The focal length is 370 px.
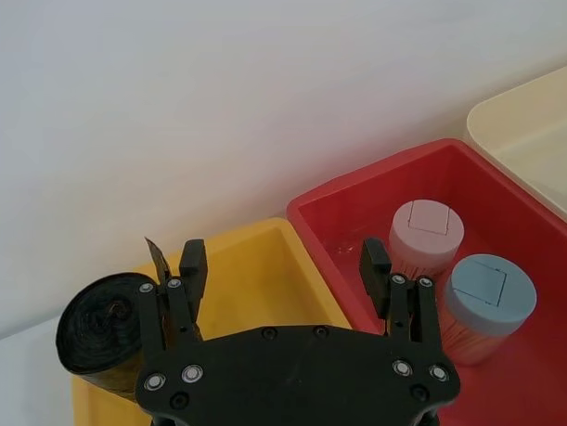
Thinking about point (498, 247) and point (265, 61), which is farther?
point (498, 247)

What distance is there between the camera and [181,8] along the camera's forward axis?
0.689 ft

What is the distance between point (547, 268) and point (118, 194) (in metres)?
0.341

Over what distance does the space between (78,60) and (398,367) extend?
217mm

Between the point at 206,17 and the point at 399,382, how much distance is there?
21.8 cm

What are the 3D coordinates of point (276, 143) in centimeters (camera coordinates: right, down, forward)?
(-0.6, -5.8, 30.6)

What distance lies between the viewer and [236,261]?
11.90 inches

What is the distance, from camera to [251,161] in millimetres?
304

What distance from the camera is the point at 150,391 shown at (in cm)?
10.0

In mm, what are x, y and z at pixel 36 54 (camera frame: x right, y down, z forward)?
(-128, -82, 188)

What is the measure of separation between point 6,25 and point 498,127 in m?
0.435

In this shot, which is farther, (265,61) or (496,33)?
(496,33)

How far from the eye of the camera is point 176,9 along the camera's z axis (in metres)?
0.209

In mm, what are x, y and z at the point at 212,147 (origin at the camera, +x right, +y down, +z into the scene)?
(-53, -50, 277)

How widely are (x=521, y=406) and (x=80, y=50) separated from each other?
14.53 inches

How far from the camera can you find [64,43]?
0.626 feet

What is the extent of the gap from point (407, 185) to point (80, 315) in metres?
0.298

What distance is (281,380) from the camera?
0.106m

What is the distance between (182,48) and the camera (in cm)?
22.3

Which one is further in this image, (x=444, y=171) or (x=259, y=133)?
(x=444, y=171)

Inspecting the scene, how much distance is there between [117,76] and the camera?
8.42 inches
